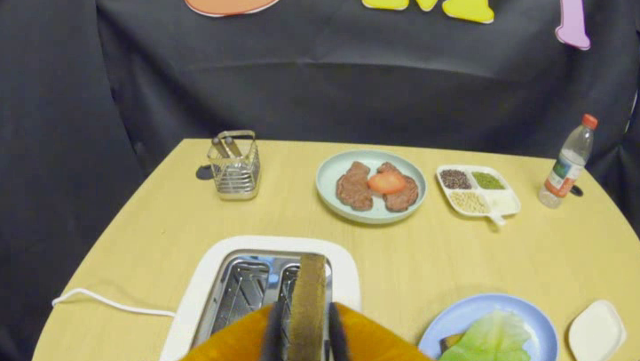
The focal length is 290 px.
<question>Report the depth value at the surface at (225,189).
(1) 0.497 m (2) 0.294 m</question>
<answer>1</answer>
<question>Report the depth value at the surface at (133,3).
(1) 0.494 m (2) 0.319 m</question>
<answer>1</answer>
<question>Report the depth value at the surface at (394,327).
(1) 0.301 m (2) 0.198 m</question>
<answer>1</answer>
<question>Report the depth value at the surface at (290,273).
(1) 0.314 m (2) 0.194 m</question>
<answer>2</answer>
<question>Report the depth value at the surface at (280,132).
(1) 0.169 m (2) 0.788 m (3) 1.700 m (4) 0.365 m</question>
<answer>2</answer>
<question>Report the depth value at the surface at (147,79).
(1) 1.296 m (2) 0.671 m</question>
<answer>2</answer>
